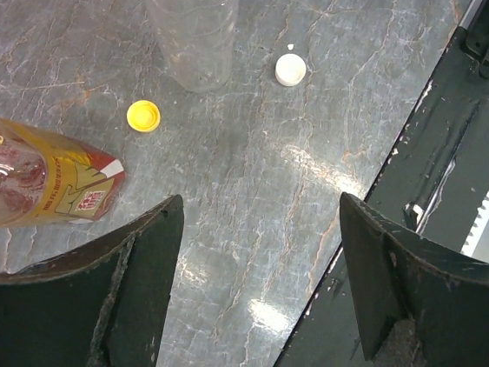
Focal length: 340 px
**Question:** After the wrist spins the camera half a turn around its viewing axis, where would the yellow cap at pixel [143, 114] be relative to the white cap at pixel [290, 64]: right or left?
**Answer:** right

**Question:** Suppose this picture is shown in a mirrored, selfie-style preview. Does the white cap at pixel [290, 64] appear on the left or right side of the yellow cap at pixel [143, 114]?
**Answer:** left

